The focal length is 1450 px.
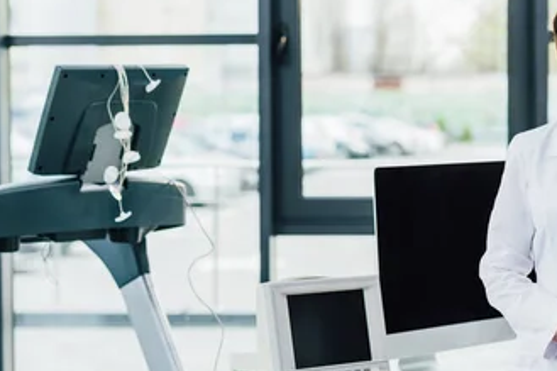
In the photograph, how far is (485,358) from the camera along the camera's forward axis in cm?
323

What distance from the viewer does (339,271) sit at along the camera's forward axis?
4.88 m

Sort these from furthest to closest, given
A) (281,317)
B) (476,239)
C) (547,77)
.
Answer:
(547,77), (476,239), (281,317)

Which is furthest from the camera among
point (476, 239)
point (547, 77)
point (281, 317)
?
point (547, 77)

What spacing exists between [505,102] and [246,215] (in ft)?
3.09

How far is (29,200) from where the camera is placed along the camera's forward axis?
10.3ft

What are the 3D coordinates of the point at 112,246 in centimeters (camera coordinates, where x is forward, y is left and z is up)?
(355, 41, -15)

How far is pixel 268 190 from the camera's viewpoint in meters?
4.73

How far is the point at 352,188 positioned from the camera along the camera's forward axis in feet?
15.8

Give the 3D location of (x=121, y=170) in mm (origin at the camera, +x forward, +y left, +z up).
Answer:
(3301, 359, 35)

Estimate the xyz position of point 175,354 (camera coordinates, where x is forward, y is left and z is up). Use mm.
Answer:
(3503, 251, -411)

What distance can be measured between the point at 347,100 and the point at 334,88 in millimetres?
60

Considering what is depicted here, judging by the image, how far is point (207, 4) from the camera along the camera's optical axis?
483 cm

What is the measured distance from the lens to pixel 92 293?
4994mm

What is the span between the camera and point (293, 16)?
15.8ft

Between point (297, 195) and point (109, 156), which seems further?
point (297, 195)

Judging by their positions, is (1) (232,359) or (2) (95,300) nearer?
(1) (232,359)

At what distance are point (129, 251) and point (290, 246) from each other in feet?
4.58

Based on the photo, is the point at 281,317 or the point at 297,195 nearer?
the point at 281,317

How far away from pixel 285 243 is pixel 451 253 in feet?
5.84

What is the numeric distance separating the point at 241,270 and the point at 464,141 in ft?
2.86

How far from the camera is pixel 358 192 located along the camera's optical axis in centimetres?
482

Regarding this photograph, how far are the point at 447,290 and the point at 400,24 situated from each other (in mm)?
1857
